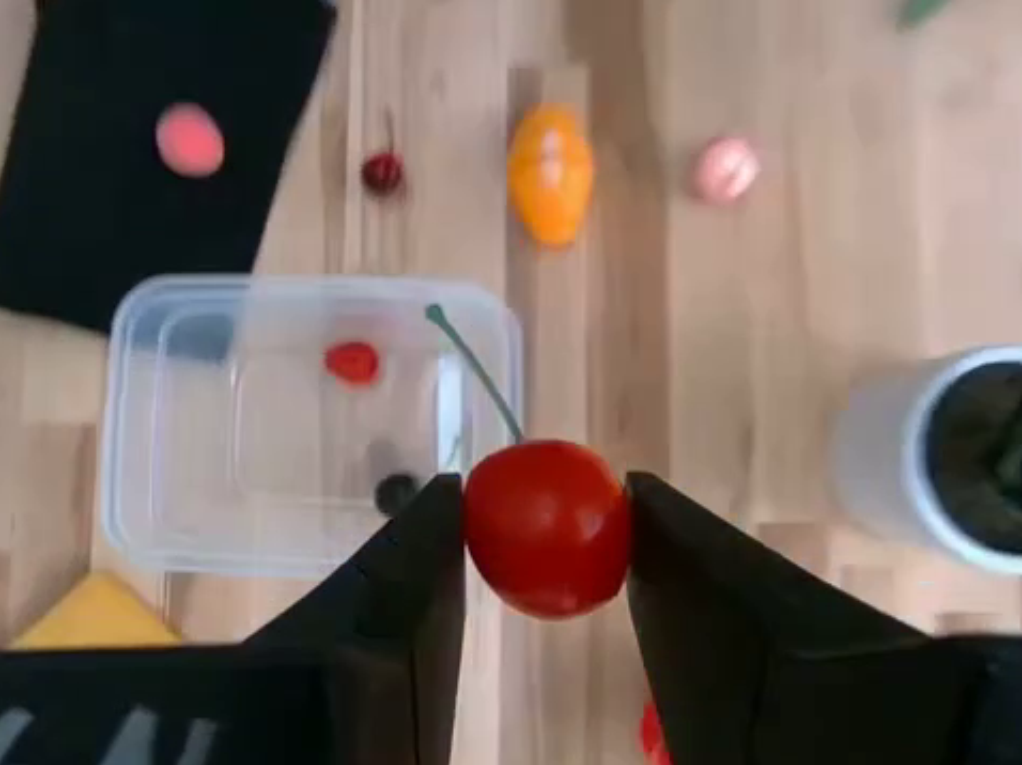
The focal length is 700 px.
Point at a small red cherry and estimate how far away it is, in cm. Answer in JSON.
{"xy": [351, 360], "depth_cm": 35.4}
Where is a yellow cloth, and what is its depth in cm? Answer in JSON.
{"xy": [99, 618], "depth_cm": 35.8}
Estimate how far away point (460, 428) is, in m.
0.371
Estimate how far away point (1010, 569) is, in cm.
28.5
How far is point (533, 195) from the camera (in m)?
0.355
